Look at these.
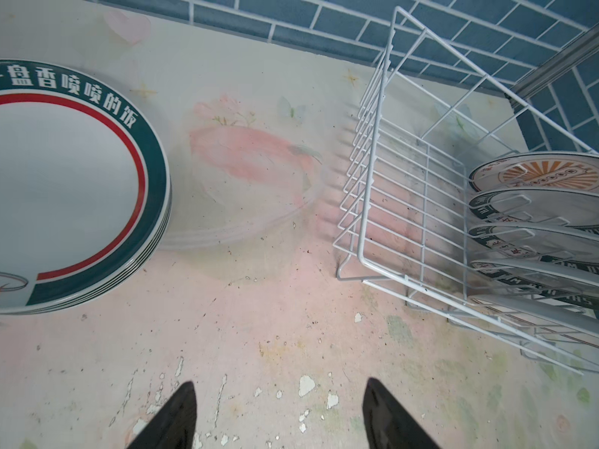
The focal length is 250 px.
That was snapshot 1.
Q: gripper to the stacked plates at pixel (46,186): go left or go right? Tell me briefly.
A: Left, no doubt.
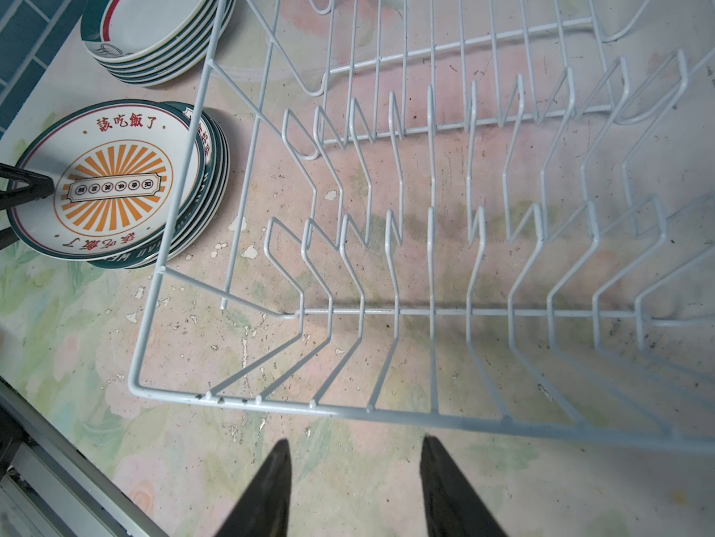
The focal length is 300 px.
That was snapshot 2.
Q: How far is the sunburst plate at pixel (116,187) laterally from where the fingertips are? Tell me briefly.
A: 25.4 centimetres left, approximately.
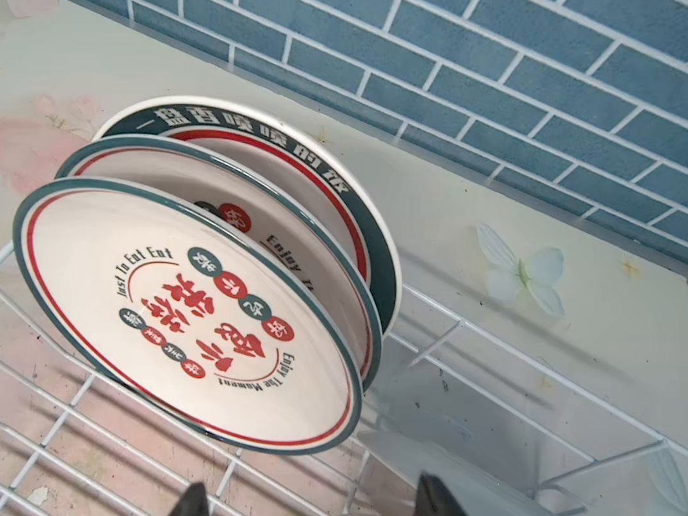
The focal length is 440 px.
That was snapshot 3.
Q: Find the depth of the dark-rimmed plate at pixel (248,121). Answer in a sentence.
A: I'd say 20.3 centimetres.
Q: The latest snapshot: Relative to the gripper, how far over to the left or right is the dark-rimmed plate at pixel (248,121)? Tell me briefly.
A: Something like 2.5 centimetres left.
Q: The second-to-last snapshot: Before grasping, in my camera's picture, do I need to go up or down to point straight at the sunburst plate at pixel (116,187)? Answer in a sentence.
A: Nudge it up.
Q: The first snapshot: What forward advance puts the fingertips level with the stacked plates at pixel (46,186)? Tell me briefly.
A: 16.1 centimetres forward.
